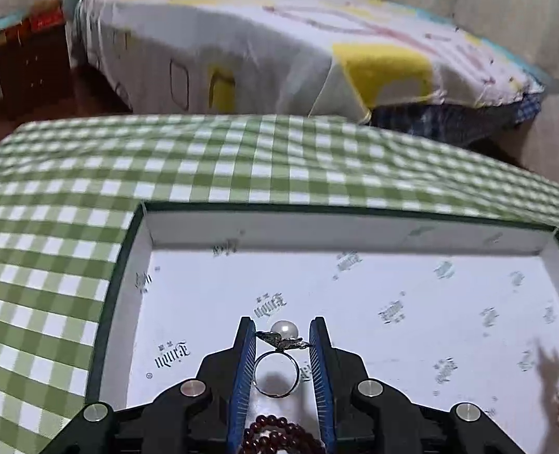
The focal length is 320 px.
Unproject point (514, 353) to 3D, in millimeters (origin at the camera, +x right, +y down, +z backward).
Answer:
(156, 81, -158)

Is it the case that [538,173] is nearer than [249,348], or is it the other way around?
[249,348]

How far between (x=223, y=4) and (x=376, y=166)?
1.599 feet

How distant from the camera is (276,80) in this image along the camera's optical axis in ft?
1.345

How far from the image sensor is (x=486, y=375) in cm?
14.8

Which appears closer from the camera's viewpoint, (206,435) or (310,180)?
(206,435)

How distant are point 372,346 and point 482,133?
0.975m

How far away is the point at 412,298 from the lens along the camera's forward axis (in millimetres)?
183

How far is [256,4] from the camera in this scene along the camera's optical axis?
54.7cm

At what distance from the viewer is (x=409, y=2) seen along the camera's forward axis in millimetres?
1309

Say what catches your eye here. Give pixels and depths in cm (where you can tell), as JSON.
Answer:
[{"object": "wooden nightstand", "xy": [34, 64]}, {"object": "shallow green-rimmed box", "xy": [112, 314], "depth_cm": 12.7}, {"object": "silver ring", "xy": [276, 377]}, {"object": "pearl", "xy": [286, 328]}, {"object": "bed", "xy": [283, 43], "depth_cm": 37.8}]

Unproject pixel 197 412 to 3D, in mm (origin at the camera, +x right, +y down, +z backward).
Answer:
(-20, 45, -67)

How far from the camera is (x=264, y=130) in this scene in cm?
30.6

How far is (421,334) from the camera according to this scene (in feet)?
0.547

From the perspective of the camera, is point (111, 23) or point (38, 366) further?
point (111, 23)

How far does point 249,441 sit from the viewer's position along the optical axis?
0.112 metres

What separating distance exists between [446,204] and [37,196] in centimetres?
34.0

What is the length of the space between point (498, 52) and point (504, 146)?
0.503m
